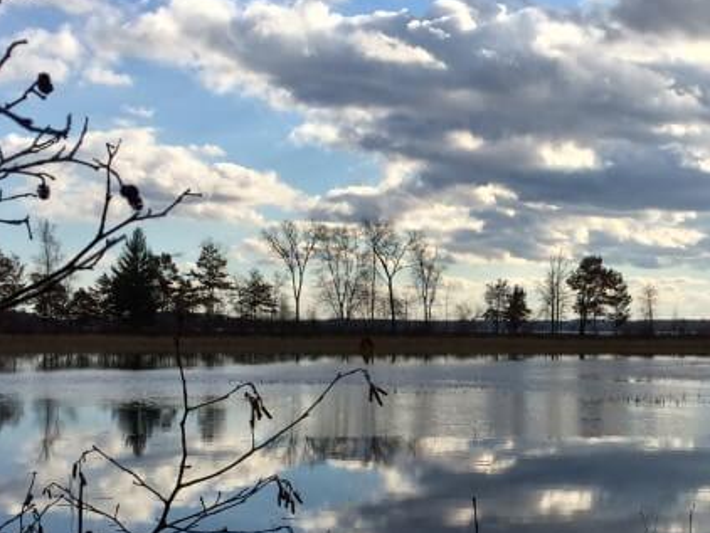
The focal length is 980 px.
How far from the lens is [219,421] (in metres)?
26.2

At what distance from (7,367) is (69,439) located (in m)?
33.4

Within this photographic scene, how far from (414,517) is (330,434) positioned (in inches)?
387

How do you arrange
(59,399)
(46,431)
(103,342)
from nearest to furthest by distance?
(46,431)
(59,399)
(103,342)

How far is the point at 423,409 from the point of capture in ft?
96.5

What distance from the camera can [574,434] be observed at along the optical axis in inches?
892

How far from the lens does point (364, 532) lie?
12.5 metres

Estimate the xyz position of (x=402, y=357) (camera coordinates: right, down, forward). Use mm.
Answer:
(3598, 6729, 72277)

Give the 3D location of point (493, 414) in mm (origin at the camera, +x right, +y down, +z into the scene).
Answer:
(3953, 4250, 27713)

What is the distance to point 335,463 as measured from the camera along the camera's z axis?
18.8 metres

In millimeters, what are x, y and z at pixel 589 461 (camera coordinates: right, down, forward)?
(4467, 3746, 18192)

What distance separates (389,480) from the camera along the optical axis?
16.6 meters

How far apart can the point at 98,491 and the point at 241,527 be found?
282 centimetres

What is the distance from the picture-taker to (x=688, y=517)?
504 inches

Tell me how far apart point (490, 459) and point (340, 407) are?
1117cm

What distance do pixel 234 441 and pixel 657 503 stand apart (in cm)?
1024

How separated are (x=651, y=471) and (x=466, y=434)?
21.8ft

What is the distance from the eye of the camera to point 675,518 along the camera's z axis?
12.7m

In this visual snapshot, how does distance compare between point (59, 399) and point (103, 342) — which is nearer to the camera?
point (59, 399)

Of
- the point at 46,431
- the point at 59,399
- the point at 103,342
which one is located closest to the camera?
the point at 46,431

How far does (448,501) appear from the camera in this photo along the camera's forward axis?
14455mm
